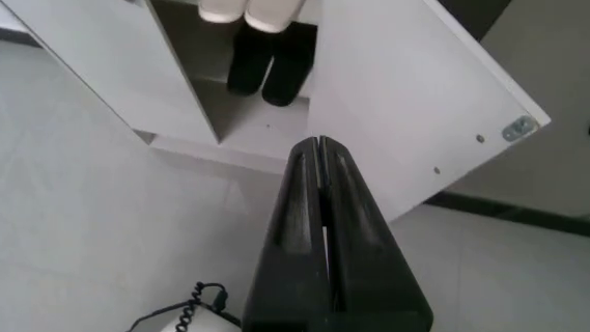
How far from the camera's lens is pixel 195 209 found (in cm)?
111.9

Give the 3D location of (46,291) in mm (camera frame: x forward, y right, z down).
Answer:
(1059, -785, 395)

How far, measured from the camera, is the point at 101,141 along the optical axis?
118.7 cm

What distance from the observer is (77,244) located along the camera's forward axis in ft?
3.590

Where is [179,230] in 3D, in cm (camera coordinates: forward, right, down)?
(110.1, -37.5, 21.0)

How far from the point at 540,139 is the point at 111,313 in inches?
48.11

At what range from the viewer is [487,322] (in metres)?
1.035

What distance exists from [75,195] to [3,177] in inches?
10.58

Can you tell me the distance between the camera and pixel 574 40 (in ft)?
1.373

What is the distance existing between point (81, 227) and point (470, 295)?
1269mm

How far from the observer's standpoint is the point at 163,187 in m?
1.139

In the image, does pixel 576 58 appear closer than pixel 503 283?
Yes

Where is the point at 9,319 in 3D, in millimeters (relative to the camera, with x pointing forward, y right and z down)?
(1038, -882, 474)

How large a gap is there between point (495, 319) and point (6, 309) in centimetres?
151.5

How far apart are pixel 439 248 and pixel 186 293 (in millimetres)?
816

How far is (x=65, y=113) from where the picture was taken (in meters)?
1.219

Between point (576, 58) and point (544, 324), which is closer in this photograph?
point (576, 58)

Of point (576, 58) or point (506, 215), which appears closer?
point (576, 58)

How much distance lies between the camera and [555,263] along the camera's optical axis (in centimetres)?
107.8

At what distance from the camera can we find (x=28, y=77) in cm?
126.4

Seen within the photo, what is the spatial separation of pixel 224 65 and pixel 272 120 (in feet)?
0.830
